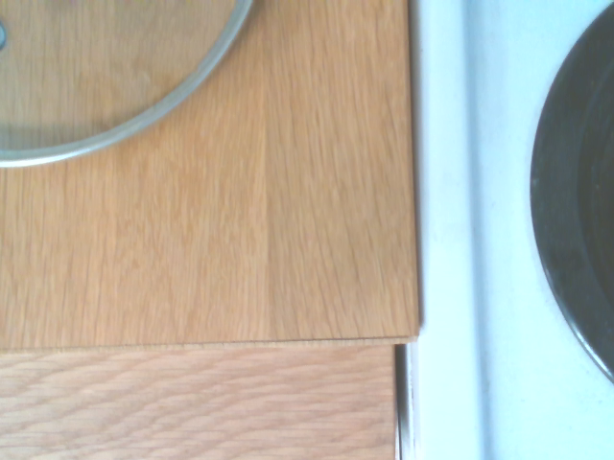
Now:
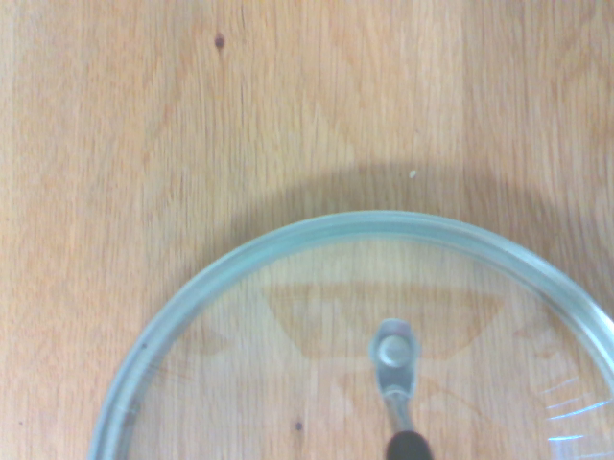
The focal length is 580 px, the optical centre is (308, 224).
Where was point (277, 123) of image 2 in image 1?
out of view
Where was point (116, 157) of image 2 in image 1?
out of view
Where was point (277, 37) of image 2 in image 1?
out of view
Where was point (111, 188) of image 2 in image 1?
out of view
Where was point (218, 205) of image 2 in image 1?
out of view
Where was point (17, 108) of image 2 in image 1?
out of view
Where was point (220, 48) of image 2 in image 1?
out of view
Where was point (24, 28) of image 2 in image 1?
out of view
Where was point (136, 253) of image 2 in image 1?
out of view
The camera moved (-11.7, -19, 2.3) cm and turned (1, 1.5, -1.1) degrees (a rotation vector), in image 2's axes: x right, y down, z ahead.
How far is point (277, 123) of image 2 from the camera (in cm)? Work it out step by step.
In image 1: out of view, so can't triangulate
Depth by eye ≈ 18.6 cm
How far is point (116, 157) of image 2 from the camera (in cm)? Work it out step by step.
In image 1: out of view, so can't triangulate
Depth by eye ≈ 18.6 cm
